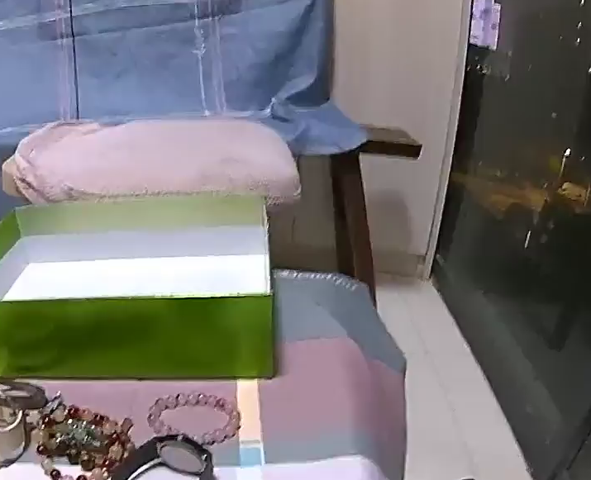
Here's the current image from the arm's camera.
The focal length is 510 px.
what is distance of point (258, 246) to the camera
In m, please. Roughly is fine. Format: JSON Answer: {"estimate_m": 0.53}
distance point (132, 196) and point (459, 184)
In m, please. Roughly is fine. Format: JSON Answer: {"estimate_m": 0.99}
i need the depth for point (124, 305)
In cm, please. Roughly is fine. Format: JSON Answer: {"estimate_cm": 33}
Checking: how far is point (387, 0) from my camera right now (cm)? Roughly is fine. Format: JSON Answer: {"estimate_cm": 114}
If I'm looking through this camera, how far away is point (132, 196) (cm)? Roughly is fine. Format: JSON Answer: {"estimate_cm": 55}
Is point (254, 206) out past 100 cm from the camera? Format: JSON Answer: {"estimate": false}
